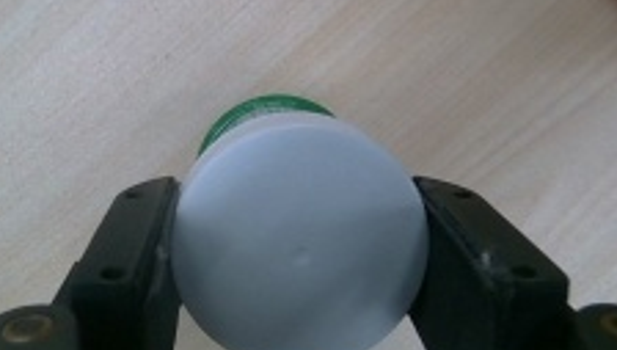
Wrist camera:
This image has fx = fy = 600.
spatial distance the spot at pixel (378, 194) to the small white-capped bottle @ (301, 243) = 1.4 centimetres
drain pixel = drain not found
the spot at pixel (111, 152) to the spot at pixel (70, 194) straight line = 1.6 centimetres
